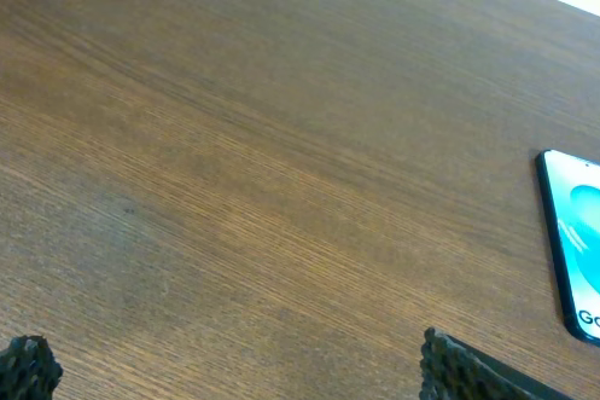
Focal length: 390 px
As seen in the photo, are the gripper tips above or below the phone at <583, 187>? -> The gripper tips appear below the phone at <583, 187> in the photo.
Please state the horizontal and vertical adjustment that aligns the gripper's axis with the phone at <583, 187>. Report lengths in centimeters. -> Shift 26 cm right and 4 cm down.
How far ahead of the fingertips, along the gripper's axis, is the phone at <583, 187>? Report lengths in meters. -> About 0.20 m.
